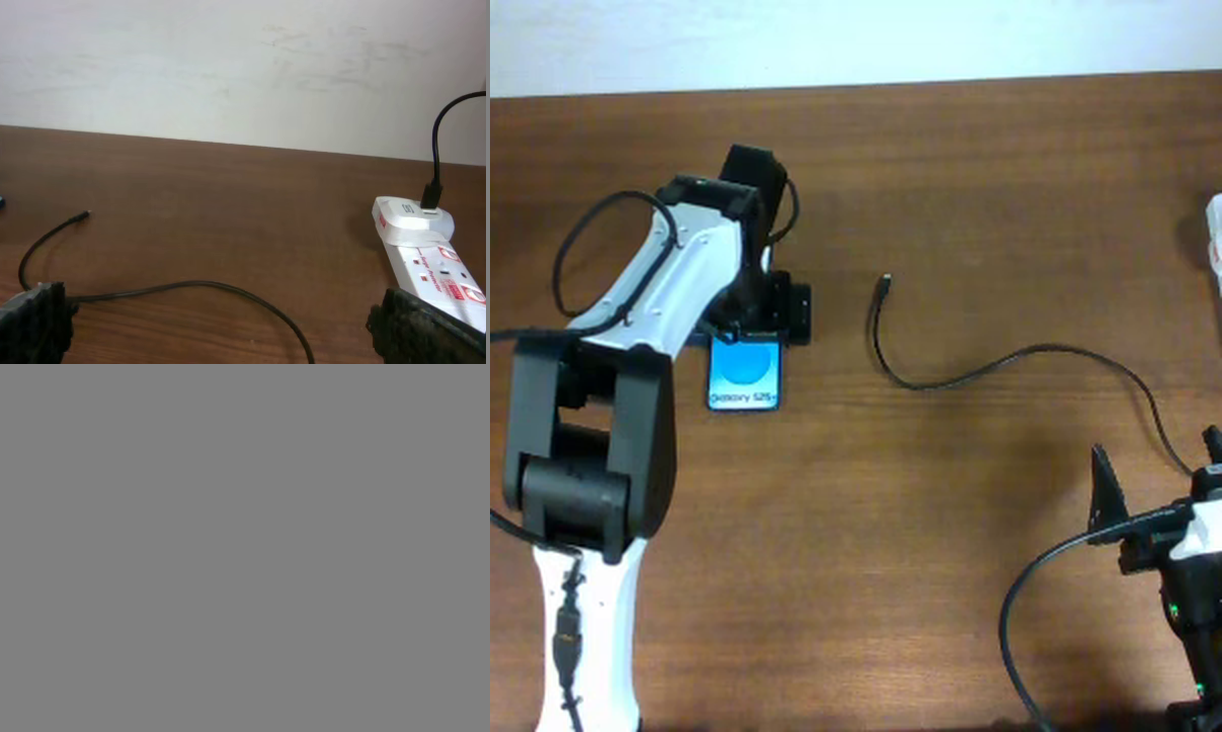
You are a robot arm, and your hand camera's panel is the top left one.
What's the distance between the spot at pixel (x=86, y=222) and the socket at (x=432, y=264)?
About 384 millimeters
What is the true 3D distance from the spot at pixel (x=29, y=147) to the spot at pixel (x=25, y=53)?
About 178 millimeters
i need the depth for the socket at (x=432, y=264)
About 330 millimeters
